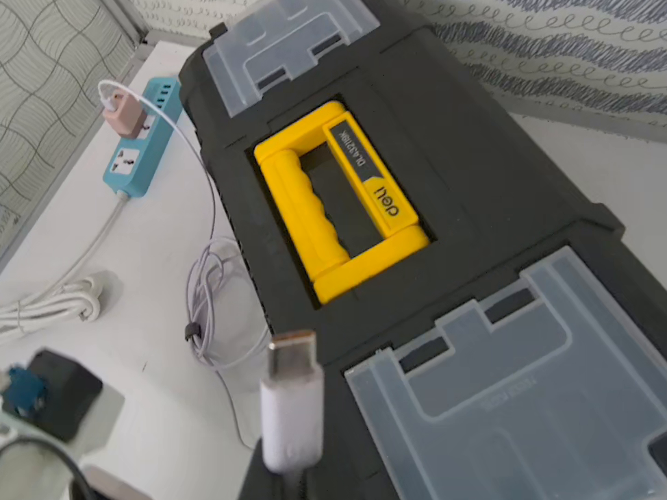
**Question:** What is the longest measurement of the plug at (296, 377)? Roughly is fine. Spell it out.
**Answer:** two centimetres

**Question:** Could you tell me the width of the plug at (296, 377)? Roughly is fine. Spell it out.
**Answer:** one centimetre

